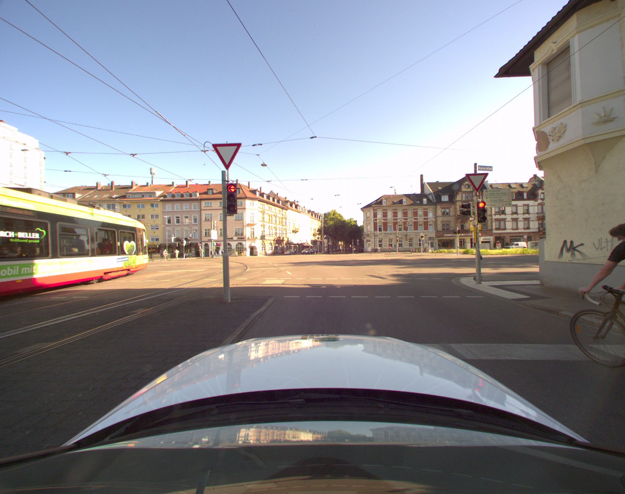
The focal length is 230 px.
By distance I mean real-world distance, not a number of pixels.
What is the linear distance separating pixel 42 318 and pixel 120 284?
5.84 m

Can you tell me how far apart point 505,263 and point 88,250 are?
25.6 meters

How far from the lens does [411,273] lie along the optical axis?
12.6m

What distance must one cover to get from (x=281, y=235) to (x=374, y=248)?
29.9 meters

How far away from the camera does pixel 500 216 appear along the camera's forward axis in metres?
56.9

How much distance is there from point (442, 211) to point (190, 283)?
198 feet

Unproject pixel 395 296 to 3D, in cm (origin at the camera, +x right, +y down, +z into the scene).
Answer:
(237, 151, 704)

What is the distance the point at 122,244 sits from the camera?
39.1 ft

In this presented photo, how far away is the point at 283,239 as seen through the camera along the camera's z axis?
7375 cm

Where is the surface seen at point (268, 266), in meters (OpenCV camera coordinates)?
(-3.67, 1.57, 17.79)

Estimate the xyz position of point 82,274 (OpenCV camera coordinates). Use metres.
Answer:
(-9.35, 1.14, 9.32)

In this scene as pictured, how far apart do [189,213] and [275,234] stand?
74.4 ft

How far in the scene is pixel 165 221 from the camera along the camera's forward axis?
58404 millimetres

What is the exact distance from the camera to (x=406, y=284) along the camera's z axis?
900 cm

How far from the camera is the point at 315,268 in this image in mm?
15527

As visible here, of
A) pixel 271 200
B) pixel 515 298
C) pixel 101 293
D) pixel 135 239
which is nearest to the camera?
pixel 515 298

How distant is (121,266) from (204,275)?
390cm

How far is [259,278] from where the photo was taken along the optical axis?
10781 millimetres

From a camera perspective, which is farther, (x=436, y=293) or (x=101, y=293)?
(x=101, y=293)

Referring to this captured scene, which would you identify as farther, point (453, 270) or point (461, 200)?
point (461, 200)

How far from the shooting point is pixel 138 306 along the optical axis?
233 inches

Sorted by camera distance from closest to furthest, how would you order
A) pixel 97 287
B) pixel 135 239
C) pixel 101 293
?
pixel 101 293 < pixel 97 287 < pixel 135 239
